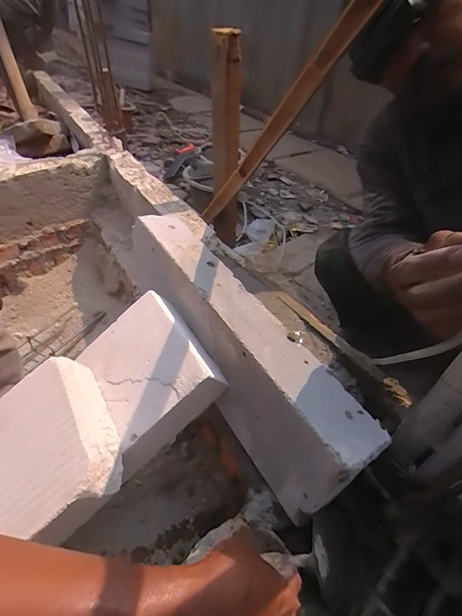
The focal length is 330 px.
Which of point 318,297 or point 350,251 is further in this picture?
point 318,297

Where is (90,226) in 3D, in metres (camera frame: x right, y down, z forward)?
(-0.431, -0.249, 0.998)

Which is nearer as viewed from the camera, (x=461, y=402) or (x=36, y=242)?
(x=461, y=402)

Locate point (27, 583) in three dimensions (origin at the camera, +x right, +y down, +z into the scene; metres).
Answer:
(-0.132, 0.178, 0.210)

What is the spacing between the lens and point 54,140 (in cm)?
122.7

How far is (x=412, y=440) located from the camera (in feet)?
1.318

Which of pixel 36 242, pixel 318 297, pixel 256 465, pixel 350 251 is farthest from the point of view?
pixel 318 297

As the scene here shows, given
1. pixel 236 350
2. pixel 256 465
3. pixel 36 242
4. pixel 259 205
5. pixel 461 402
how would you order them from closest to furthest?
pixel 461 402 < pixel 236 350 < pixel 256 465 < pixel 36 242 < pixel 259 205

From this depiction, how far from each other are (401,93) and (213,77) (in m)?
0.351

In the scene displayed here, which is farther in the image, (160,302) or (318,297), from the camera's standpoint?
(318,297)

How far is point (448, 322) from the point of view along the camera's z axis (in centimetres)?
30.1

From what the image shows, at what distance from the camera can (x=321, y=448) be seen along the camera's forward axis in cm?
34.5

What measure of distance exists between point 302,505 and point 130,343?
337 millimetres

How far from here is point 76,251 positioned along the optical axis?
1.026 meters

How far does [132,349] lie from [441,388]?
417 millimetres

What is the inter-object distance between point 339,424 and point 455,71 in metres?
0.589

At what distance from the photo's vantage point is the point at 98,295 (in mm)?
998

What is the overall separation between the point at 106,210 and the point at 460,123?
87.6cm

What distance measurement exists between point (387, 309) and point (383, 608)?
0.434m

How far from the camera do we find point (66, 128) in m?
1.287

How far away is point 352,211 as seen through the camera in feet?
5.223

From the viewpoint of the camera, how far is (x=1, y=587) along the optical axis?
0.203 metres

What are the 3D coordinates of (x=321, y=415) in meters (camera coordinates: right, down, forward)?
(0.101, 0.120, 0.364)
